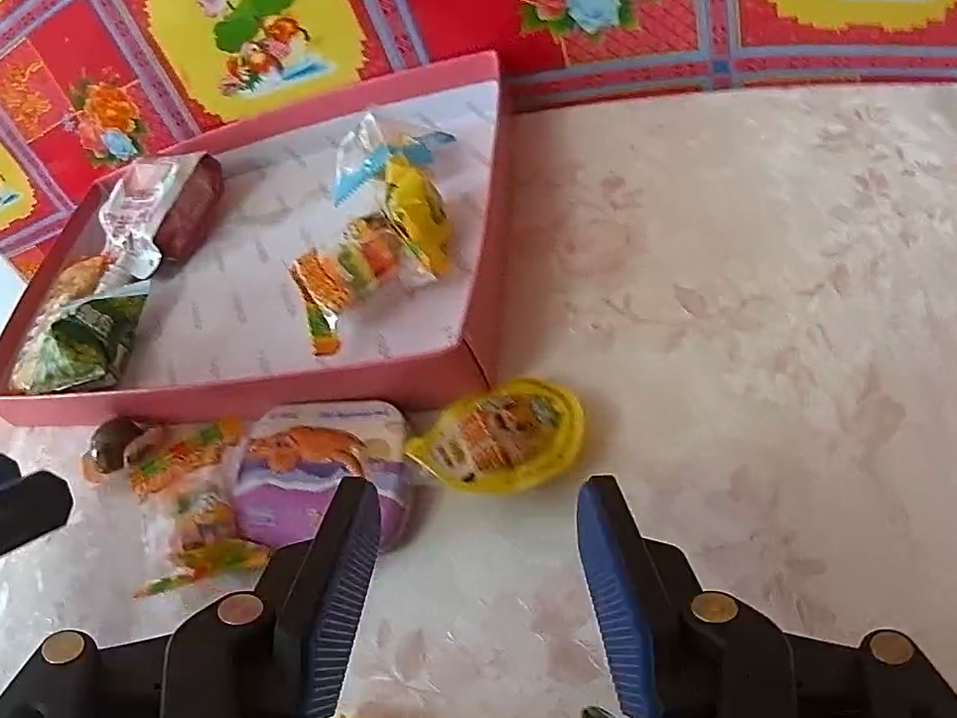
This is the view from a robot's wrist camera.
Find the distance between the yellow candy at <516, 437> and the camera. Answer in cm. Its depth is about 15.9 centimeters.
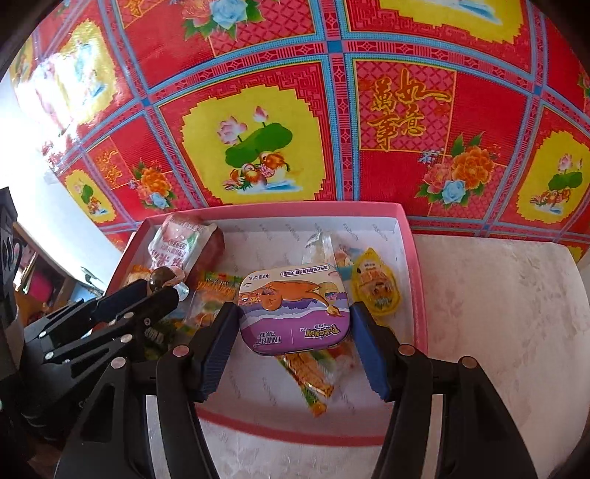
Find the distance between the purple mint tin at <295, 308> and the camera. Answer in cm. Its depth is about 11.2 centimeters.
